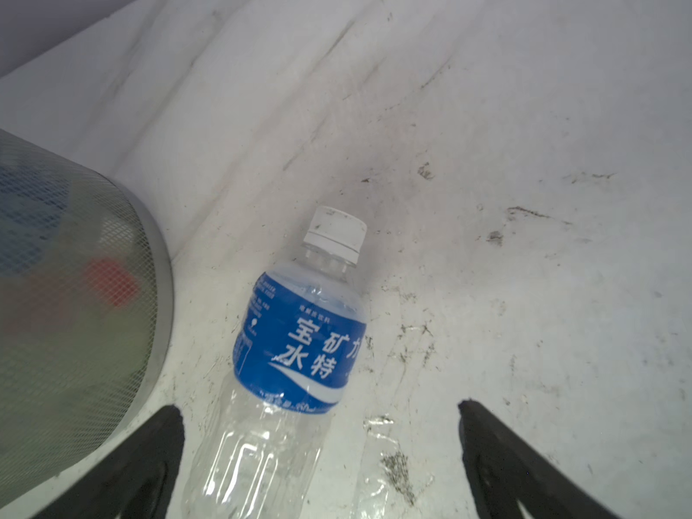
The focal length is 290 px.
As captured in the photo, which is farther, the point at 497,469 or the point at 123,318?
the point at 123,318

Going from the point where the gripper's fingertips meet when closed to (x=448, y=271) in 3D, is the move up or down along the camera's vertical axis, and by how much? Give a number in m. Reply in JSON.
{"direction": "up", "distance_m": 0.041}

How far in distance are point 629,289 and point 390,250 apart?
125 millimetres

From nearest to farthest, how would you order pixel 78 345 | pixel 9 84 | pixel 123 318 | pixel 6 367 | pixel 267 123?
pixel 6 367 → pixel 78 345 → pixel 123 318 → pixel 267 123 → pixel 9 84

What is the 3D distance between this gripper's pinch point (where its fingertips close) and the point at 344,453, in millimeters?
108

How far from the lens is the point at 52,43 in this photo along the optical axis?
251 mm

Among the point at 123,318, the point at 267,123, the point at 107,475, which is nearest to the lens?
the point at 107,475

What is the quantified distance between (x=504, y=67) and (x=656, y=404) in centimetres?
19.1

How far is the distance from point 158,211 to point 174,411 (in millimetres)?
175

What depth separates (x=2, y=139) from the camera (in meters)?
0.131

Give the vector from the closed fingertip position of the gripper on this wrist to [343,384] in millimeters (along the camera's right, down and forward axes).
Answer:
(9, 10, 52)

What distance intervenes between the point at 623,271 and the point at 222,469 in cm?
22.7

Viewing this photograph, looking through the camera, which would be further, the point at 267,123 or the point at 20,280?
the point at 267,123

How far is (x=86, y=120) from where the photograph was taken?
0.752 feet

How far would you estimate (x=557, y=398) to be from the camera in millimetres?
172

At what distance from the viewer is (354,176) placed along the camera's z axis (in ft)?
0.642

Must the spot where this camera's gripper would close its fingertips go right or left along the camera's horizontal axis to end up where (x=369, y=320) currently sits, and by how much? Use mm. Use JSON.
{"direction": "right", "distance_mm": 24}

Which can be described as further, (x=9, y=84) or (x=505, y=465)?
(x=9, y=84)

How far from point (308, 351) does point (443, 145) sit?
0.145m

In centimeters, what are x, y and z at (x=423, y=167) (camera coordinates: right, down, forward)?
(4.8, -5.5, 19.0)

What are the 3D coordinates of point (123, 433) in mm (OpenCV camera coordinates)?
(-164, 120, 203)

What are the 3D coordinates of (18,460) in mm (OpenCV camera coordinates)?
(-147, 85, 119)

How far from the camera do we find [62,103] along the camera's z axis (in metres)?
0.235

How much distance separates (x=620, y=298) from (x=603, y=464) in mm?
81

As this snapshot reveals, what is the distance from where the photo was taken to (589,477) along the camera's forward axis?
6.61 inches

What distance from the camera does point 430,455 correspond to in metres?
0.177

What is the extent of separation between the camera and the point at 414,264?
187mm
